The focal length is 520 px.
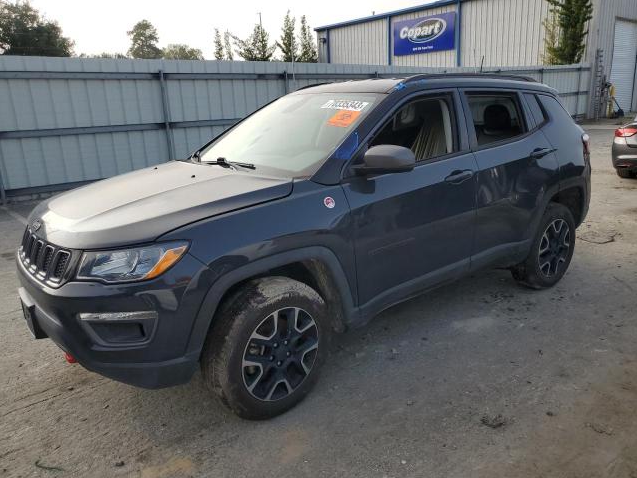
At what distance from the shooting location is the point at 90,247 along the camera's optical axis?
2.36 metres

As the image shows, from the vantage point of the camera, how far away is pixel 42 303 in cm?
250

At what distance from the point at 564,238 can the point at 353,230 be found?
8.47 ft

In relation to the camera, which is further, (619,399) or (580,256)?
(580,256)

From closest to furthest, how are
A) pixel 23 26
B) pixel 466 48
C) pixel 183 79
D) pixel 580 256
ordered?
pixel 580 256
pixel 183 79
pixel 466 48
pixel 23 26

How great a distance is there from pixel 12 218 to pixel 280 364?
706 centimetres

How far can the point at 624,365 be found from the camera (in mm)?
3262

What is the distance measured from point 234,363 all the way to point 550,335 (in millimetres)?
2373

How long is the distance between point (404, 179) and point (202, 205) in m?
1.29

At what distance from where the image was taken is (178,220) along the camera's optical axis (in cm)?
245

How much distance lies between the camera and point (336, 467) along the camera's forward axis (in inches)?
95.8

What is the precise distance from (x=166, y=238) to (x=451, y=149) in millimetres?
2139

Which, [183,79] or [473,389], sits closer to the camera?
[473,389]

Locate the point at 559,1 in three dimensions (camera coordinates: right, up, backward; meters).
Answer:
(11.05, 10.89, -23.60)

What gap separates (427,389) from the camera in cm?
305

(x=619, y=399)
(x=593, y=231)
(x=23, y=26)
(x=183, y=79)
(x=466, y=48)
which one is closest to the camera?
(x=619, y=399)

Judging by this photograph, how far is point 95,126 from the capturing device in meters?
9.58

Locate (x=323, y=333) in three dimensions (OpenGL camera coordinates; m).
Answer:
(0.03, -0.54, -2.93)

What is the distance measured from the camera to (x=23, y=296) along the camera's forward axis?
2.79 m

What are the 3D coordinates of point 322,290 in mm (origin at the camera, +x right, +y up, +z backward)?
(23, -297, -2969)

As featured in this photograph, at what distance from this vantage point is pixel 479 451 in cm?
250

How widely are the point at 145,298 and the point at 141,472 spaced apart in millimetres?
853

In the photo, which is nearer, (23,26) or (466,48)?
(466,48)
